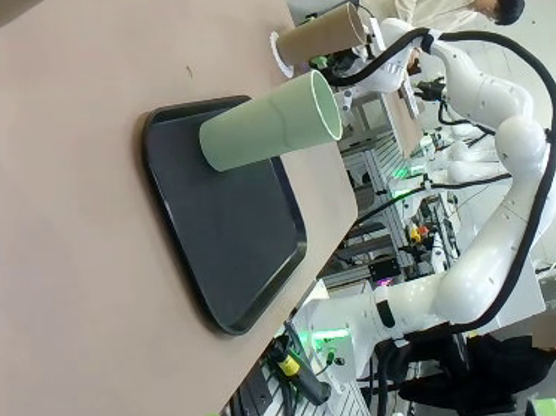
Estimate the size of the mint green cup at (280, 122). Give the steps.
True size ≈ 17.1 cm
Endpoints: (205, 153), (335, 101)
Apparent size = sqrt((335 - 205)^2 + (153 - 101)^2) = 140 px
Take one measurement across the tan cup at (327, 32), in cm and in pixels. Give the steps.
True size ≈ 17.4 cm
Endpoints: (277, 49), (363, 20)
Apparent size = sqrt((363 - 277)^2 + (49 - 20)^2) = 91 px
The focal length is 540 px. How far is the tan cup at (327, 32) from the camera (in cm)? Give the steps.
Depth = focal length * true size / apparent size = 540 * 17.4 / 91 = 103.3 cm
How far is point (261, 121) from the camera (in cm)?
59.6
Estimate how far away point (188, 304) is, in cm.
52.5
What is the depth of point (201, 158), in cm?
62.2
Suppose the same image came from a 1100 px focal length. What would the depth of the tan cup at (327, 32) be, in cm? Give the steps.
Depth = focal length * true size / apparent size = 1100 * 17.4 / 91 = 210.3 cm
